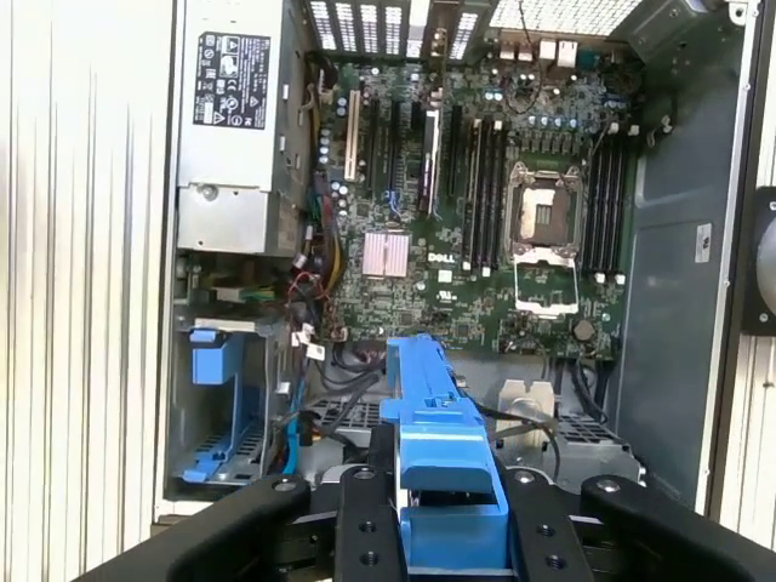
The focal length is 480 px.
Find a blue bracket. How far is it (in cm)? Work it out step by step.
Location: (445, 455)
Endpoints: (401, 462), (489, 446)
Apparent size = sqrt((489 - 401)**2 + (462 - 446)**2) = 89 px
Real size ~ 1.9 cm
Distance from the camera = focal length * real size / apparent size = 480 * 1.9 / 89 = 10.2 cm
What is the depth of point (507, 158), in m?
0.485
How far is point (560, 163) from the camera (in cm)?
48.8
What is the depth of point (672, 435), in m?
0.396
